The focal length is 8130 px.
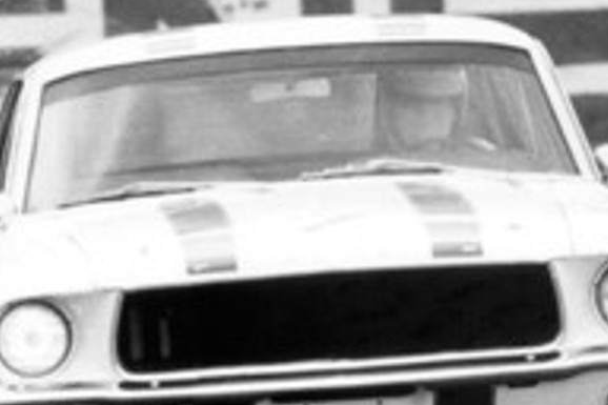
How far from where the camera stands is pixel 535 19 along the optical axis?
42.5m

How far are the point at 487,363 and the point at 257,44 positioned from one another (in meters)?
2.90

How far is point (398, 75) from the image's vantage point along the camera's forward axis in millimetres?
19428

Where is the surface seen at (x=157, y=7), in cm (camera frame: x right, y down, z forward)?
(-76, -101, 4204)

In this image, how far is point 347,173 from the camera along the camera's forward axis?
18.6m

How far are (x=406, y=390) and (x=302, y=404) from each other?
0.74 feet

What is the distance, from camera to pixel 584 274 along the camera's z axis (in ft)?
56.1

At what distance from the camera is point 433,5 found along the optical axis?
4261cm

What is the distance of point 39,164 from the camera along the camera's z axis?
19373mm

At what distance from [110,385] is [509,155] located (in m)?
2.37

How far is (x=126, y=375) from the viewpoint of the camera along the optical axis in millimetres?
17026

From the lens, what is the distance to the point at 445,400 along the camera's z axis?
1683cm

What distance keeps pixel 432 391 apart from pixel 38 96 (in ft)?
10.8

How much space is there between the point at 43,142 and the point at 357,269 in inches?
110

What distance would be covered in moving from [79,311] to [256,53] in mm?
2496

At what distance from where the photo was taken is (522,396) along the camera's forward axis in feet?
55.5

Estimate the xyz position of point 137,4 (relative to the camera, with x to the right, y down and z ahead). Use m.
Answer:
(-0.86, -1.02, 41.94)

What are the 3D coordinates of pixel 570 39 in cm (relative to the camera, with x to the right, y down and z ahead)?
(139, -85, 4236)
